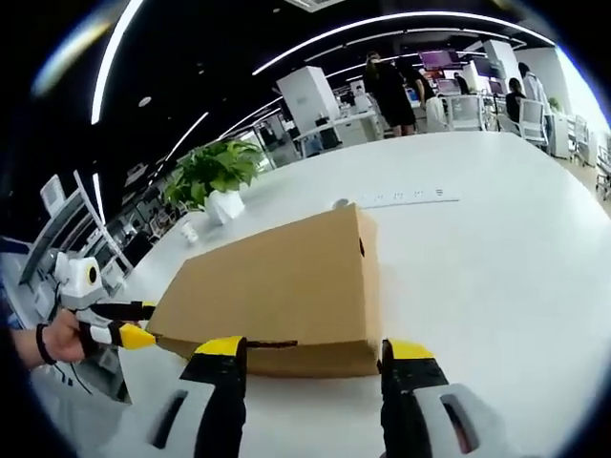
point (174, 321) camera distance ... 17 cm
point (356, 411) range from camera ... 13 cm
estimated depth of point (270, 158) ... 532 cm
